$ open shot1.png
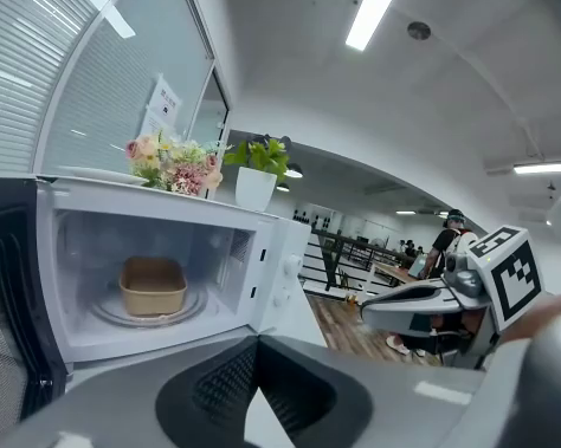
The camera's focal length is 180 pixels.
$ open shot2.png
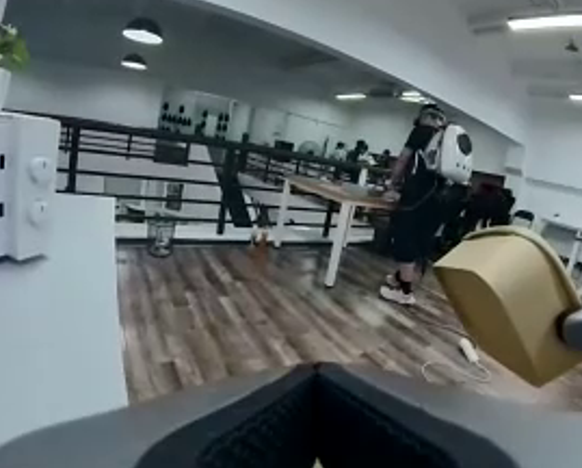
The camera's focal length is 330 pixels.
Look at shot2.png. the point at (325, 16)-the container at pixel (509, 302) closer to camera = The container at pixel (509, 302).
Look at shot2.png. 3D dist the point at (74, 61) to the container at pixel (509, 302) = 4.84 m.
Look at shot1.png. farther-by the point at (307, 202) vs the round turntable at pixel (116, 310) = 3.82 m.
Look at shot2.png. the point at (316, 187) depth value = 2.63 m.
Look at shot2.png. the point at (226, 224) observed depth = 3.34 m.
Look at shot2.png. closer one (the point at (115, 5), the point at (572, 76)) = The point at (115, 5).
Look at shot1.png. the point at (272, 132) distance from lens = 2.41 m.
